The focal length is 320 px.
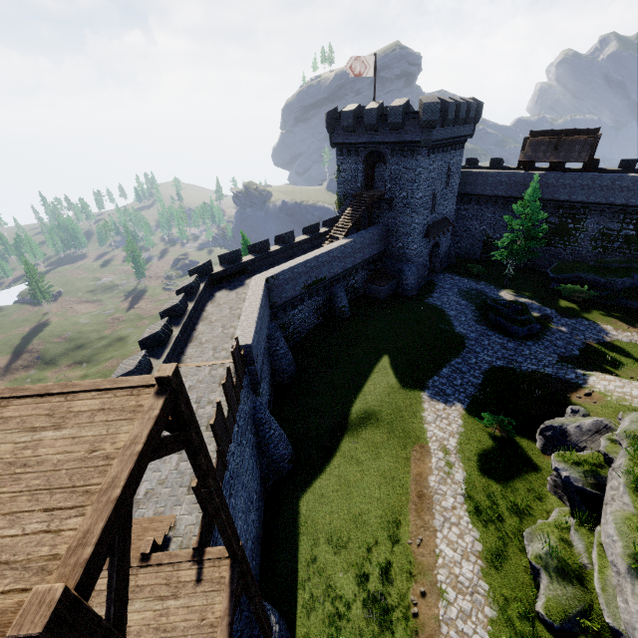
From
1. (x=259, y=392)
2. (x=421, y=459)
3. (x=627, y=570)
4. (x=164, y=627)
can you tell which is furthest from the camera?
(x=259, y=392)

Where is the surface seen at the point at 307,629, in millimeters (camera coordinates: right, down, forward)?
(-449, 12168, 12500)

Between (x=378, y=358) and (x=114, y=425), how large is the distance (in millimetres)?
21993

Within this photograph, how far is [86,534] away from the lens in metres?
3.20

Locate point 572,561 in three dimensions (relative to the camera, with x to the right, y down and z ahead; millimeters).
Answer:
(9631, 9214, 12109)

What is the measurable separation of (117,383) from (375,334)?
23998 mm

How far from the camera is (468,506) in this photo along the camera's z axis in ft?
48.4

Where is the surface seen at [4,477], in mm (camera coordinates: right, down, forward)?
(-3817, 1917, 3871)

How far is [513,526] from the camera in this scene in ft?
45.7

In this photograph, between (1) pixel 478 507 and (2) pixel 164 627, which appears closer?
(2) pixel 164 627

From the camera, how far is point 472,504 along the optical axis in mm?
14820

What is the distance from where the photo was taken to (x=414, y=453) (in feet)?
59.3

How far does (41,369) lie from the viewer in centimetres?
6738

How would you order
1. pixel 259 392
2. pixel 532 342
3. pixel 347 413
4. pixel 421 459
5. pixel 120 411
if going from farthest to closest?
pixel 532 342 → pixel 347 413 → pixel 259 392 → pixel 421 459 → pixel 120 411

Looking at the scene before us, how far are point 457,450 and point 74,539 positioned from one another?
1802 centimetres

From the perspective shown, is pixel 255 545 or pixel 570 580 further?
pixel 255 545

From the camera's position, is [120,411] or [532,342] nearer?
[120,411]

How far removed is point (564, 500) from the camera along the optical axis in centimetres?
1416

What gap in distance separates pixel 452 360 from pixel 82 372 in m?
69.2

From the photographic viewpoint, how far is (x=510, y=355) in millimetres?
23469

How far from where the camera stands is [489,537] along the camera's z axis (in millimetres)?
13617

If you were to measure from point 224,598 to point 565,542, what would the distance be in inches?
523

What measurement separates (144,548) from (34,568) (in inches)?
259
